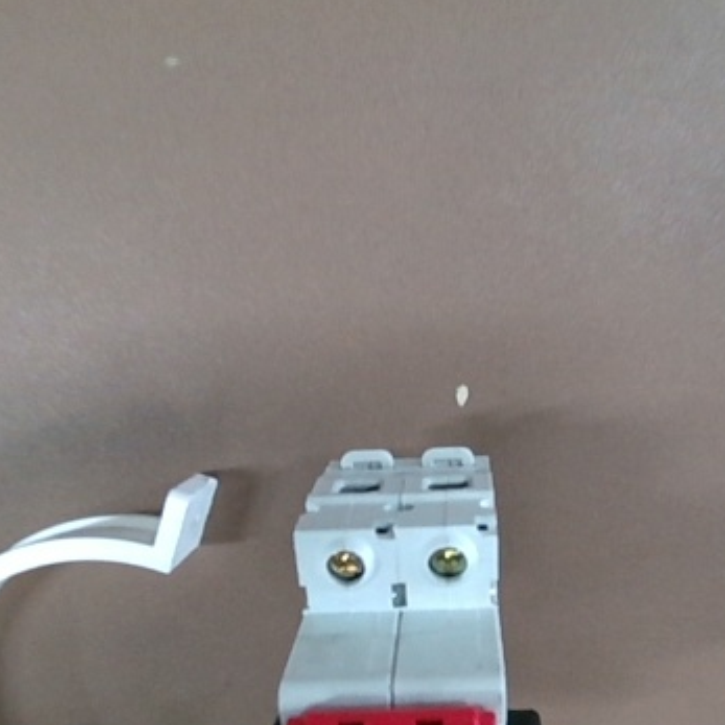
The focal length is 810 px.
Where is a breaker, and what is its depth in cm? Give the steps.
Location: (393, 690)
Opposite edges: (282, 677), (503, 671)
Size in the image = √((503 - 282)² + (677 - 671)²) = 221 px
True size ≈ 3.6 cm
Depth = focal length × true size / size in the image = 810 × 3.6 / 221 = 13.2 cm
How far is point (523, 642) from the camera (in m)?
0.222
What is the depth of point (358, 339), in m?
0.204
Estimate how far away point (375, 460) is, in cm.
17.8
